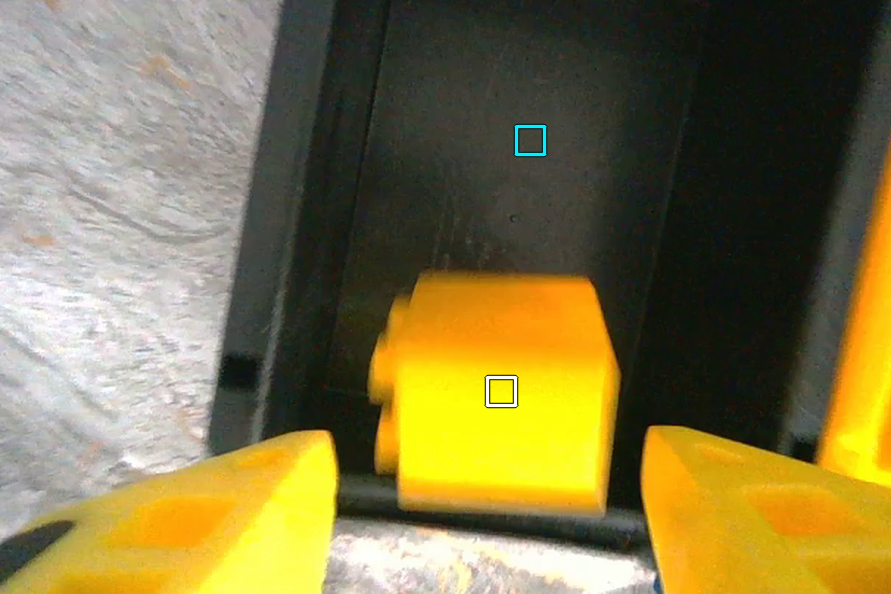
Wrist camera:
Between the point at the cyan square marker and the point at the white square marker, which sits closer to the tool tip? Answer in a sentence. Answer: That would be the point at the white square marker.
